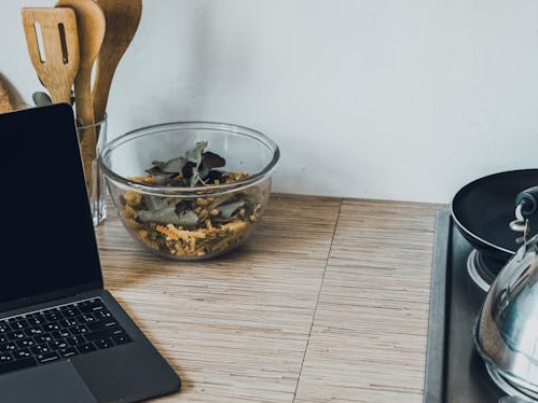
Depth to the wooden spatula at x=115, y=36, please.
The depth of the wooden spatula at x=115, y=36 is 168.5 cm.
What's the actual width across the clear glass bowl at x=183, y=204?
For the clear glass bowl at x=183, y=204, the width is 17.5 cm.
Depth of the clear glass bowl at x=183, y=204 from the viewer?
From where the picture was taken, the clear glass bowl at x=183, y=204 is about 159.2 cm away.
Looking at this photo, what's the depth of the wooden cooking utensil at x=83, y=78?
The wooden cooking utensil at x=83, y=78 has a depth from the camera of 166.0 cm.
